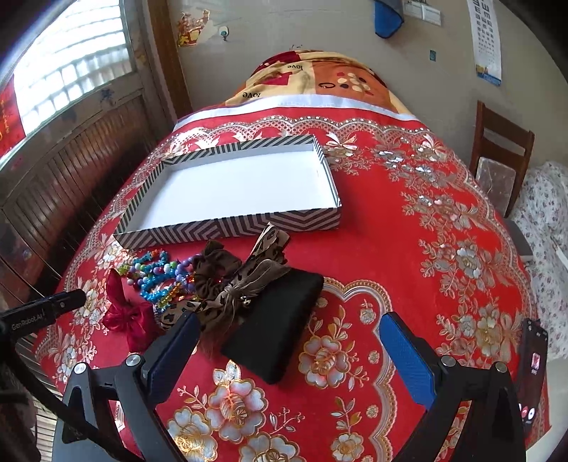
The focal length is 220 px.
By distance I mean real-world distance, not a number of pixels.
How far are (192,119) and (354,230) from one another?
0.574 meters

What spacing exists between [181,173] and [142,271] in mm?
251

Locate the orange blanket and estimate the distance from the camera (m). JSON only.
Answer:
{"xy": [319, 82], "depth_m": 0.519}

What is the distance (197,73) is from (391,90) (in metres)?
0.801

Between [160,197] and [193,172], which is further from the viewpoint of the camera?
[193,172]

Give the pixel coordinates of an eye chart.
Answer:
(488, 39)

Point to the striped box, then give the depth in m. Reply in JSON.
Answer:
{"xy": [227, 227], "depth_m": 0.259}

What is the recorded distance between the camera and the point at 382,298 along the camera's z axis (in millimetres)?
209

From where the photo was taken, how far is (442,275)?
0.704 ft

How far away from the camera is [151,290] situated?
242 mm

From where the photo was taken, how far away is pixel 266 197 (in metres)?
0.322

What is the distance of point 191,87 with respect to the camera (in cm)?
69.5

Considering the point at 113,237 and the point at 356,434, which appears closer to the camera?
the point at 356,434

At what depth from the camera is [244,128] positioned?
0.465 m

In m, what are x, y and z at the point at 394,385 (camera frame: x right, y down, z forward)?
(0.099, 0.120, 0.154)

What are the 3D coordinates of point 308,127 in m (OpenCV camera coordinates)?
(0.052, -0.290, 0.447)

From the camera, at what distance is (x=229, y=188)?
0.348m

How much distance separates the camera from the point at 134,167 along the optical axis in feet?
1.942

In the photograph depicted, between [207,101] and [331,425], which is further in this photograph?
[207,101]

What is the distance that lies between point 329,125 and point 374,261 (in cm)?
37.3

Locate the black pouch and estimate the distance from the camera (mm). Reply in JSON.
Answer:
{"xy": [275, 323], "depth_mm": 173}
